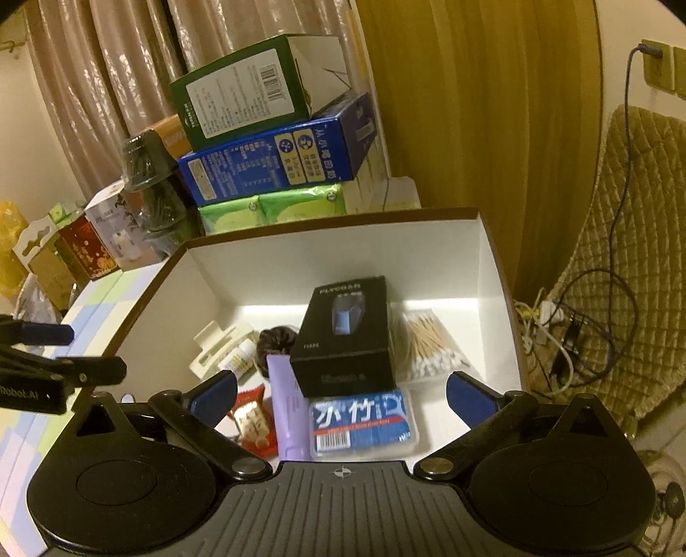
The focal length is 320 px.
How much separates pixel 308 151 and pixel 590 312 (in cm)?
64.2

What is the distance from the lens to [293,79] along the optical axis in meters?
0.32

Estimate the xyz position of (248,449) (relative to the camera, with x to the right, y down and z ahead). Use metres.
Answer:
(-0.082, 0.136, 0.256)

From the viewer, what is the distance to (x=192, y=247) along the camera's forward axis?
14.19 inches

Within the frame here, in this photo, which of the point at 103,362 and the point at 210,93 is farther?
the point at 210,93

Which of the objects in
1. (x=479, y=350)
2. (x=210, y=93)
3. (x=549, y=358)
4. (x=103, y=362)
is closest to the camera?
(x=103, y=362)

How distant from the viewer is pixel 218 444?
0.06 meters

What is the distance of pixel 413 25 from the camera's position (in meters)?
0.40

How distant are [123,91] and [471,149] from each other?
5.340ft

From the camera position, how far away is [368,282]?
32.8 centimetres

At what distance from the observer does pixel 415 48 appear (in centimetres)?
42.6

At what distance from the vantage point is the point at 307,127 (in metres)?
0.36

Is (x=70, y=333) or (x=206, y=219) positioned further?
(x=206, y=219)

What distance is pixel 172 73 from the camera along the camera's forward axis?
105.1cm

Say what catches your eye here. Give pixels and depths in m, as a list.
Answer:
- black shaver carton [347,339]: 0.252 m
- lilac tube [287,407]: 0.263 m
- blue floss case [362,424]: 0.236 m

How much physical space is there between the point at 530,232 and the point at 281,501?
79.9 centimetres

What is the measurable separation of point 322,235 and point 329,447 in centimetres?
19.8

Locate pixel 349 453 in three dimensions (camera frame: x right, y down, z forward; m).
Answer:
(0.006, 0.120, 0.225)
